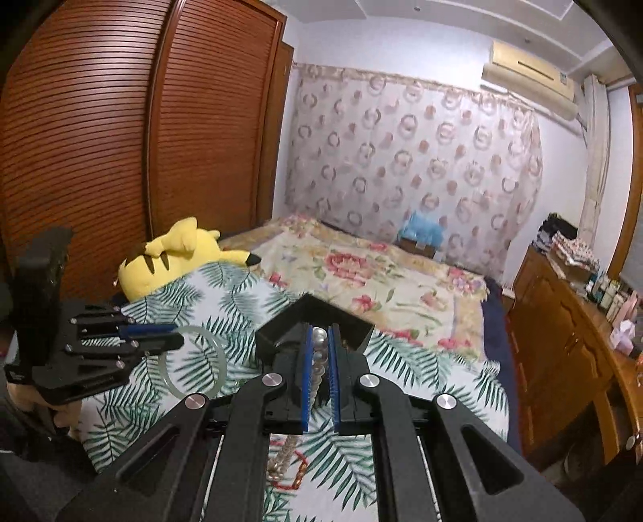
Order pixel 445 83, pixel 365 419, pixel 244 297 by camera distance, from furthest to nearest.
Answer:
pixel 445 83
pixel 244 297
pixel 365 419

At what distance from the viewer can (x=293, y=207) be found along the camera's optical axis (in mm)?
2494

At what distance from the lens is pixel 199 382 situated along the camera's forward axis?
29.4 centimetres

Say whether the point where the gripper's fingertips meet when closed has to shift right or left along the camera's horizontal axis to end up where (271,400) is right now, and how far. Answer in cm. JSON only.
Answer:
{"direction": "left", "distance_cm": 1.7}

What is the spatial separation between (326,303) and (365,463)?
25.2 centimetres

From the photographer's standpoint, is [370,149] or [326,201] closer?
[370,149]

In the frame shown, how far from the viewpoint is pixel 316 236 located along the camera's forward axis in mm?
1509

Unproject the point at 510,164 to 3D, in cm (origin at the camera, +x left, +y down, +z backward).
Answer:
(-152.7, -85.6, -141.2)

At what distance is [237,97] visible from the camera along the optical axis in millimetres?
998

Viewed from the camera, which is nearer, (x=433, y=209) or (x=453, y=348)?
(x=453, y=348)

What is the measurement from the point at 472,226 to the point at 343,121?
145.4 cm

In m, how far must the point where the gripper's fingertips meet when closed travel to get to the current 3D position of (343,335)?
0.274

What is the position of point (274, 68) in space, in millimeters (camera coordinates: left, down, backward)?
(269, -1201, -1078)

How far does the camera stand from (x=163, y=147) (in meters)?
0.775

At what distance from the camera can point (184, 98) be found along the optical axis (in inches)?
29.19

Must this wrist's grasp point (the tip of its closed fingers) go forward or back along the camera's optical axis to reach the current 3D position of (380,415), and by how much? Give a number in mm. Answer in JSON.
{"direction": "back", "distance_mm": 65}

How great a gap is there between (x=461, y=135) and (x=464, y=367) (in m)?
1.948

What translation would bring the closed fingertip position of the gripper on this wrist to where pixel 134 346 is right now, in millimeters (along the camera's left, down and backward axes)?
(150, 24, -22)

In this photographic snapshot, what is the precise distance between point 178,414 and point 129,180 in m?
1.063

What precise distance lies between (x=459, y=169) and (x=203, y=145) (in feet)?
6.064

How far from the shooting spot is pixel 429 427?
0.207ft

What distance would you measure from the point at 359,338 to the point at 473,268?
1.953m

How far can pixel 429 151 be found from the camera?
1.729 meters

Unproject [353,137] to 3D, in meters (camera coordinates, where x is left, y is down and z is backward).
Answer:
(-0.296, -1.184, -1.944)

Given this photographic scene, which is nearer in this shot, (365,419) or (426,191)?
(365,419)

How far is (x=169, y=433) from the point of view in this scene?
0.051 metres

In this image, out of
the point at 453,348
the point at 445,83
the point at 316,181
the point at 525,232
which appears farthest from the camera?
the point at 316,181
